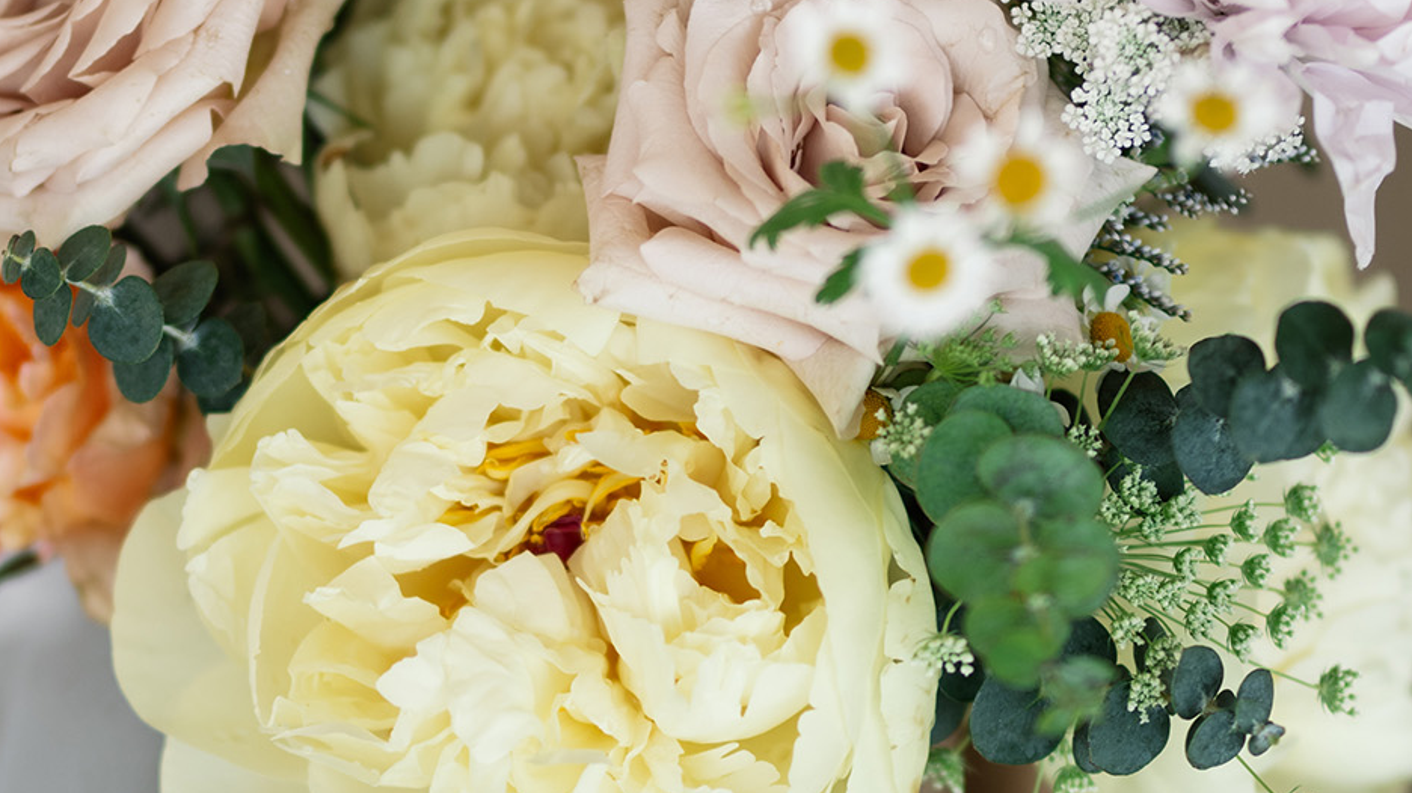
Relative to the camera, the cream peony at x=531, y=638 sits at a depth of 54.0 centimeters.
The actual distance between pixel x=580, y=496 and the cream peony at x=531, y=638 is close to 2.7 centimeters.
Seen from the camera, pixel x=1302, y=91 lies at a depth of 52.6 centimeters.
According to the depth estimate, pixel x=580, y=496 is 55.1 centimeters from the camera.
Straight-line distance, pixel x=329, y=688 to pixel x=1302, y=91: 18.4 centimeters.
